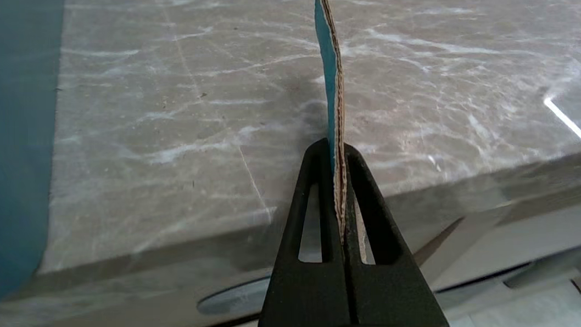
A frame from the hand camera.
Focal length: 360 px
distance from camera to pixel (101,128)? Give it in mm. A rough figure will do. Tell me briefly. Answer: Around 149 millimeters.
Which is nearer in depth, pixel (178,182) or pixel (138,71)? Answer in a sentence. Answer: Pixel (178,182) sits closer.
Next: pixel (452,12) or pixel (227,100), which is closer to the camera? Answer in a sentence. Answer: Pixel (227,100) is closer.
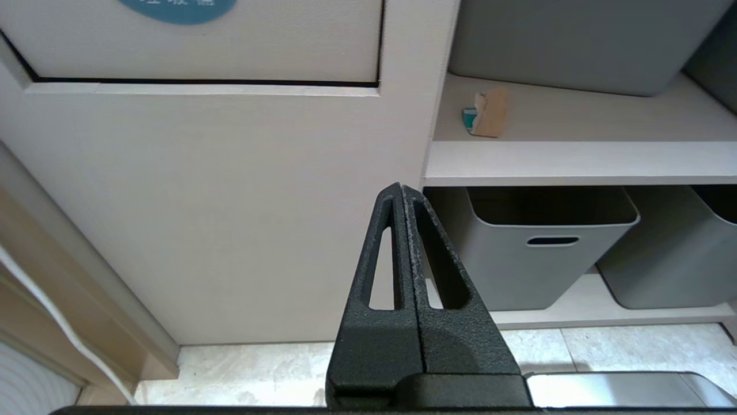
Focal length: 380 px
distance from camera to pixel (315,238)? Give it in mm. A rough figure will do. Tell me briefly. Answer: Around 489 millimeters.
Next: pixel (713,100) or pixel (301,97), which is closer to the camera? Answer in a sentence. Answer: Pixel (301,97) is closer.
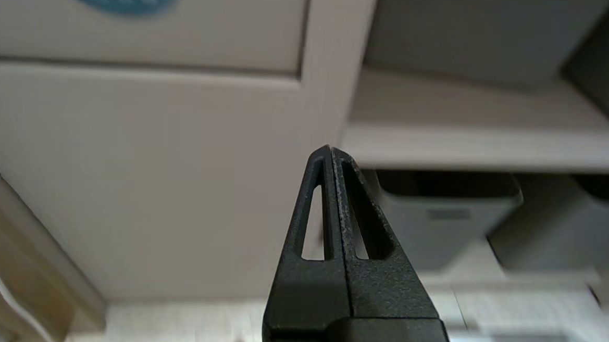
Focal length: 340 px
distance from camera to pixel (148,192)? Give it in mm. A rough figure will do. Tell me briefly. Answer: Around 451 millimeters.
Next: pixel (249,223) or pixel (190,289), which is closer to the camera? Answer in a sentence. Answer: Pixel (249,223) is closer.
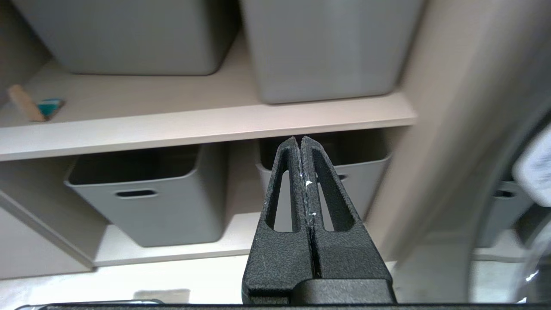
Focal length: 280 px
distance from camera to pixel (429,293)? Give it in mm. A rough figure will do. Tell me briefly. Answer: Around 441 millimeters.
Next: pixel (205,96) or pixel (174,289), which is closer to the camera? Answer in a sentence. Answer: Pixel (205,96) is closer.
